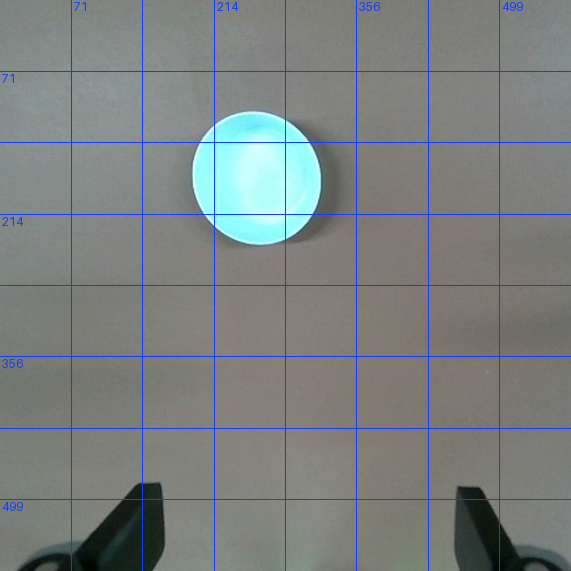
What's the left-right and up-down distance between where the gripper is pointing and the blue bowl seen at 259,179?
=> 7 cm left and 15 cm up
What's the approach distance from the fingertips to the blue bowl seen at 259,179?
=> 36 cm
